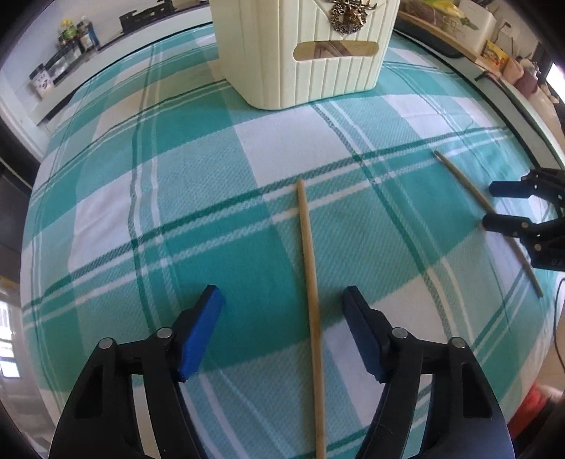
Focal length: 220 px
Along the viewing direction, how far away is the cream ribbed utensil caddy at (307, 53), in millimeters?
128 mm.
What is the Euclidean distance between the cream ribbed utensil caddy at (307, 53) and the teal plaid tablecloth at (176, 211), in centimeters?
15.9 cm.
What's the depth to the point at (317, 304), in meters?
0.118 m.
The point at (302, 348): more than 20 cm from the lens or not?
No.
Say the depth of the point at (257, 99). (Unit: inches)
6.6 in.
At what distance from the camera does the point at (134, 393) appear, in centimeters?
9.1 cm.
